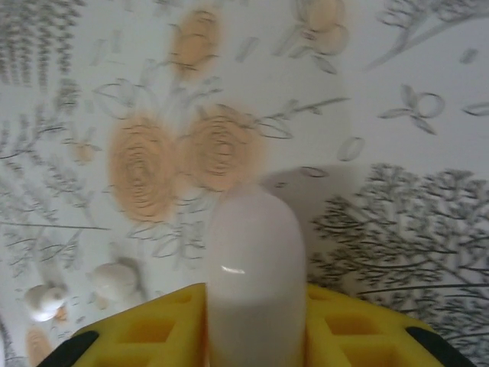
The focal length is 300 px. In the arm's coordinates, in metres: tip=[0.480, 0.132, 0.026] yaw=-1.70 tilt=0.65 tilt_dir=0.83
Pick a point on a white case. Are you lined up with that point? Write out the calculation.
White case: at (254, 267)
Spot straight below the gripper: (264, 286)
Error right in the picture: about 0.013 m (as if seen from straight overhead; perspective puts the point's pixel left of the landing spot)
Error up in the picture: about 0.019 m
Picture right, in the arm's axes = (cos(yaw), sin(yaw)) = (cos(-1.70), sin(-1.70)) = (-0.129, -0.992)
Picture up, in the arm's axes = (-sin(yaw), cos(yaw)) = (0.992, -0.129)
Move = error right * picture right + error up * picture up = 0.013 * (-0.129, -0.992) + 0.019 * (0.992, -0.129) = (0.017, -0.015) m
New position = tip + move = (0.480, 0.132) + (0.017, -0.015) = (0.497, 0.117) m
Length of the move = sqrt(0.017^2 + (-0.015)^2) = 0.023 m
Lined up (within 0.02 m)? 0.023 >= 0.02, so no
